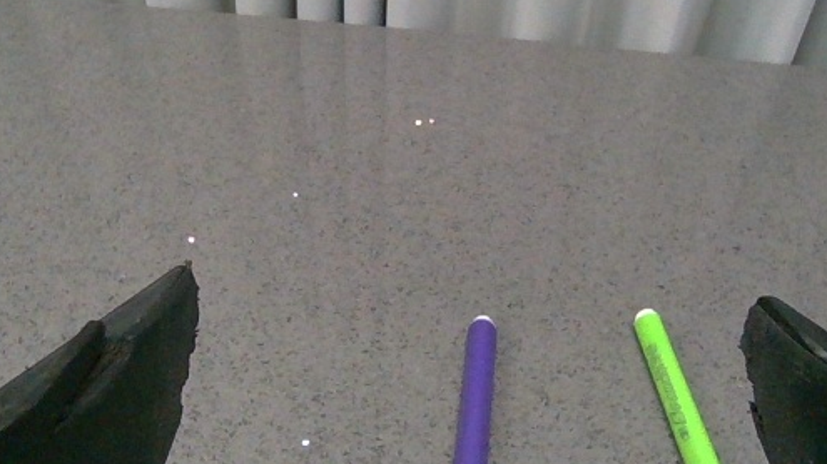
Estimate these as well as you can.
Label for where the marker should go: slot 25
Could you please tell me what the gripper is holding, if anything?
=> Nothing; it appears empty.
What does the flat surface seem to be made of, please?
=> It seems to be made of speckled stone or a stone-like material.
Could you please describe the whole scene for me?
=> A speckled grey-brown surface fills most of the view, with a purple stick-like object and a bright green one lying near the bottom. Dark gripper fingers show at the left and right edges, and a pale, ridged surface runs along the top. A few small white spots are scattered across the surface.
What's the remaining forward stroke to the green marker @ 684,421? Roughly is fine. Tell me briefly.
=> Close to 13 centimetres.
Estimate the sideways and vertical offset of the purple pen @ 471,411 from the gripper's line of sight. Roughly is fine. Tell me briefly.
=> Go 2 centimetres to the right and 20 centimetres down.
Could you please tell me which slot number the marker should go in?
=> Slot 25
The green marker @ 684,421 is on the left or the right of the end effector? Tell me briefly.
=> Easy: right.
How far ahead, along the approach direction, is the purple pen @ 471,411 from the gripper fingers? Roughly is fine. Tell me briefly.
=> Estimated 14 centimetres.
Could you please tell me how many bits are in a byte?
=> Eight bits
